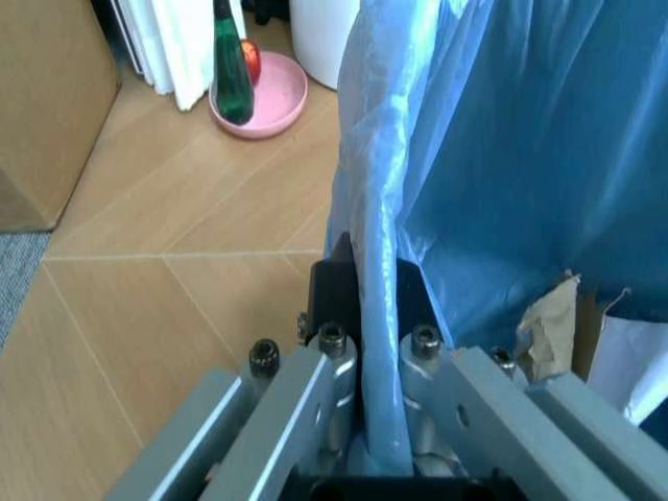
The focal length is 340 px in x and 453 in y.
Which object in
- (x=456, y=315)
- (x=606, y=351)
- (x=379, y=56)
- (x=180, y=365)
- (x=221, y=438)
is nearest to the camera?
(x=221, y=438)

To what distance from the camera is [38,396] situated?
45.5 centimetres

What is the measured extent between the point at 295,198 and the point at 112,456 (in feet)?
1.303

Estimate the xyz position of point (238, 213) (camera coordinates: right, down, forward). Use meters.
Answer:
(-0.164, -0.053, 0.602)

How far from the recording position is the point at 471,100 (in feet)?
0.685

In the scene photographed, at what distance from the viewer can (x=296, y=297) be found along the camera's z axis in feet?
1.747

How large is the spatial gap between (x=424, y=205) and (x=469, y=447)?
0.188 meters

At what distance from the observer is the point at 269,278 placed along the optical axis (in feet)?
1.795

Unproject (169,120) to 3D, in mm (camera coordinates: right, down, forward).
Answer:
(-339, -210, 705)

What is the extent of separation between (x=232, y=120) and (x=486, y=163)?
1.886 feet

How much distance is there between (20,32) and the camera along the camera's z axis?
50.0 cm

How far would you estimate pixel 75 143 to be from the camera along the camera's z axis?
61.2cm

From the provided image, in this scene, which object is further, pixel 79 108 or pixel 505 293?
pixel 79 108

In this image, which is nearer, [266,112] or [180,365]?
[180,365]

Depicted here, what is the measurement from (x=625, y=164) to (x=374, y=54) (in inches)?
6.59

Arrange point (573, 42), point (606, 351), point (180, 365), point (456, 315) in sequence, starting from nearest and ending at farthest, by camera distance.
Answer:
point (573, 42), point (606, 351), point (456, 315), point (180, 365)

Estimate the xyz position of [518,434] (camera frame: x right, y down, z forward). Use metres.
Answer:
(0.036, 0.026, 0.063)

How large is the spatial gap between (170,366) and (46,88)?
407mm

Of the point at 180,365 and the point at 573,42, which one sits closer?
the point at 573,42

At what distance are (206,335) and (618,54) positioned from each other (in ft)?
1.635

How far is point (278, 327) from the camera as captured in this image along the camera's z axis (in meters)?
0.510

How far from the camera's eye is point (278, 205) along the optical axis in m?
0.614

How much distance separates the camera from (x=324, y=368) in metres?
0.084
